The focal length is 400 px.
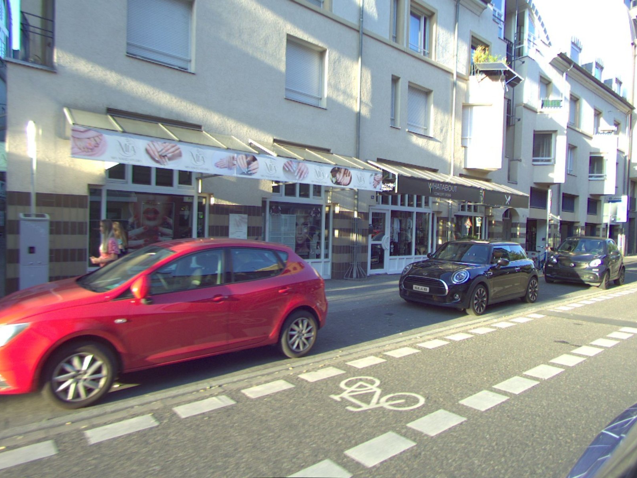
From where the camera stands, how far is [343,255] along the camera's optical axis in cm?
1197

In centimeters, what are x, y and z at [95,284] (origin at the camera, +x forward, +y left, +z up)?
(398, 231, -46)

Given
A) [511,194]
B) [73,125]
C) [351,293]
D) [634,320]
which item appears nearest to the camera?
[73,125]

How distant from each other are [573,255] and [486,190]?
3391mm

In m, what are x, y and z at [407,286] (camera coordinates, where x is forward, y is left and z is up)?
(8.41, -1.85, -0.97)

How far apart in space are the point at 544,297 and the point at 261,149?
7.90 m

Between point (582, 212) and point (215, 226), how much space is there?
23.6m

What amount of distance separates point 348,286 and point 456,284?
10.8 feet

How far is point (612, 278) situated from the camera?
12.7 m

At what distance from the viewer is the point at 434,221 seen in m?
15.4

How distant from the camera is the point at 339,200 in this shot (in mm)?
11825

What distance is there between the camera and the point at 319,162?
954 centimetres

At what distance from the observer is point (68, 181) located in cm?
729

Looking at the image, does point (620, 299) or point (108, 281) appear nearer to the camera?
point (108, 281)

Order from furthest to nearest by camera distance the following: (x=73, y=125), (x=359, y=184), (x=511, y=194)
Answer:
1. (x=511, y=194)
2. (x=359, y=184)
3. (x=73, y=125)

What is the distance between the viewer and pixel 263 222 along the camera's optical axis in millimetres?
10493

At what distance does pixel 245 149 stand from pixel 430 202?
29.5 ft

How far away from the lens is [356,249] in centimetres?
1214

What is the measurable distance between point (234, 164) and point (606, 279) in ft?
37.7

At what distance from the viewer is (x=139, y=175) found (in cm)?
1469

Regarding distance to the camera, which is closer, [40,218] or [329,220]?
[40,218]

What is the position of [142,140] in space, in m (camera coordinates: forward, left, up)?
(6.94, 3.17, 1.70)

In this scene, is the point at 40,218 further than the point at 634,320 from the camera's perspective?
No
